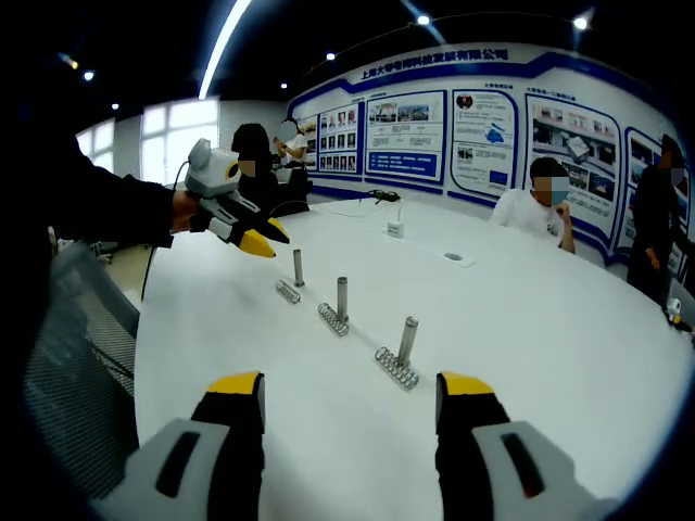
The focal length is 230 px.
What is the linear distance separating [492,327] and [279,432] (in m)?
0.279

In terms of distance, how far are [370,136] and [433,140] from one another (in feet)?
3.145

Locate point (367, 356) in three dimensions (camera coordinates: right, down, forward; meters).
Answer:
(0.017, 0.091, 0.224)

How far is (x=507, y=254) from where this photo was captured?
0.522m

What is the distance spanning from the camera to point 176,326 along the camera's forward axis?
0.234 metres

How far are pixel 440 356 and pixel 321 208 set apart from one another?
774 mm

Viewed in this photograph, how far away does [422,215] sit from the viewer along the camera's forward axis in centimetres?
86.3

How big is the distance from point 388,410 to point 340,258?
31.8cm

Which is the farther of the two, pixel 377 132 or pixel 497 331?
pixel 377 132

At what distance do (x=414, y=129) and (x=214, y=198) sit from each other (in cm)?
252.8

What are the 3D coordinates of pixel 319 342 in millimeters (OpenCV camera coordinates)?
(-34, 81, 240)

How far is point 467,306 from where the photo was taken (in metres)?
0.305

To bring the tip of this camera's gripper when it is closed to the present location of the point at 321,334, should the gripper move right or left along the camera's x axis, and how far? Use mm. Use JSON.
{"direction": "left", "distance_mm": 37}

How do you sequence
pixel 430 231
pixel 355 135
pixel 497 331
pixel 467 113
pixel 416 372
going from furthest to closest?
1. pixel 355 135
2. pixel 467 113
3. pixel 430 231
4. pixel 497 331
5. pixel 416 372

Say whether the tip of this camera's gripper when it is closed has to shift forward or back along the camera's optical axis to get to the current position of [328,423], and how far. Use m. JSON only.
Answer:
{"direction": "forward", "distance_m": 0.026}

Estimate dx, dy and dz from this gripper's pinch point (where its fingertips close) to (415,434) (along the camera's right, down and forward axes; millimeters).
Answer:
(47, 70, 16)

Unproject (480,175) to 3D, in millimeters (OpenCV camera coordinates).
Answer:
(1217, -878, 1779)

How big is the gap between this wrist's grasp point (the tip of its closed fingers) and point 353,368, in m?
0.091

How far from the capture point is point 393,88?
6.915 ft

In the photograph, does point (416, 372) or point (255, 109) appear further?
point (255, 109)

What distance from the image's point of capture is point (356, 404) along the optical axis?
0.171m

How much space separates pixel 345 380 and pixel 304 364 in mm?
45

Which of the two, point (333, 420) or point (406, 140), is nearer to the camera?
point (333, 420)

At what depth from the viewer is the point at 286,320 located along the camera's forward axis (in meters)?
0.270

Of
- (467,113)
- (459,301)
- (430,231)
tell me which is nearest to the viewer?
(459,301)

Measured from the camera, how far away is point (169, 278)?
34.5cm

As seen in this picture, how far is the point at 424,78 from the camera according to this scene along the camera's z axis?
5.817 ft
